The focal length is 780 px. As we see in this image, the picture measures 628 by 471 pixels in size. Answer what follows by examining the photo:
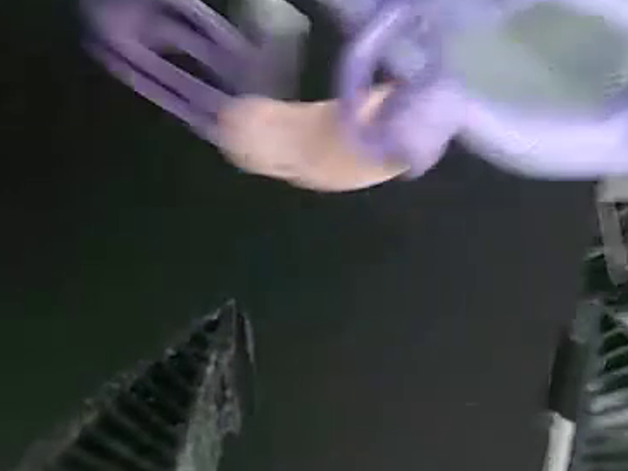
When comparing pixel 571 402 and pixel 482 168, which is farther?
pixel 482 168

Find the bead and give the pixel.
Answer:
[294,142]

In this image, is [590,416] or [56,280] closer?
[590,416]

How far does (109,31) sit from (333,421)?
0.238m

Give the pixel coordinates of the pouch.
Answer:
(535, 47)

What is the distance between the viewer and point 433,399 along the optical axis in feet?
1.554

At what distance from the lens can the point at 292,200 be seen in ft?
1.217

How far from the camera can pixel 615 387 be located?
110mm

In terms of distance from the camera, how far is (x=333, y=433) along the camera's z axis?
42.9 cm

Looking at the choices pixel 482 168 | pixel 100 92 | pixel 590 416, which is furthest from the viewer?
pixel 482 168

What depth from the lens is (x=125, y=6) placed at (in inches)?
11.75

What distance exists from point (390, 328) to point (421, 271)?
36 millimetres

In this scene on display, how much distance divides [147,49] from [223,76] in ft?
0.142

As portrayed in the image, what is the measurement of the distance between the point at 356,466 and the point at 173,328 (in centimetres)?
15.8

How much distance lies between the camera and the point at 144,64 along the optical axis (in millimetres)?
295

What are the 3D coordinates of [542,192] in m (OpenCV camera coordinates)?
(0.141, -0.027, 0.483)

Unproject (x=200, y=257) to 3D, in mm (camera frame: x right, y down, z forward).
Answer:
(-50, 10, 349)

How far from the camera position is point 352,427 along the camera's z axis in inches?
17.24

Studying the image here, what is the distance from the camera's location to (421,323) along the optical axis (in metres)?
0.449
